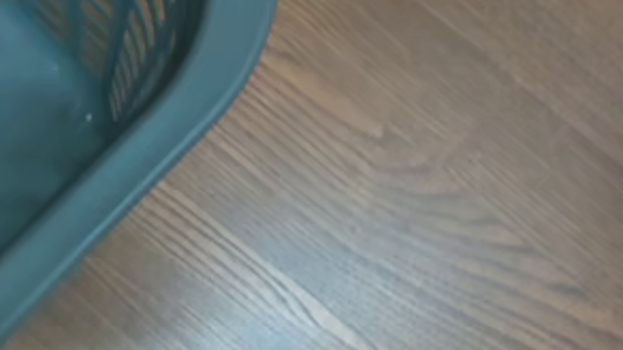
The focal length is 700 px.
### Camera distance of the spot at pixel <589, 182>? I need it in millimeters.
Roughly 528 millimeters.

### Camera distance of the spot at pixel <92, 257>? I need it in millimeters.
Roughly 433 millimeters.

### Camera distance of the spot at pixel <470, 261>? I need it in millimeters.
Roughly 496 millimeters.

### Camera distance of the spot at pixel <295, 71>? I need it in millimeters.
Roughly 484 millimeters.

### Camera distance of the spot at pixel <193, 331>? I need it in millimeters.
Roughly 441 millimeters.

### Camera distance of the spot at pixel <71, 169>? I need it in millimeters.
Roughly 428 millimeters.

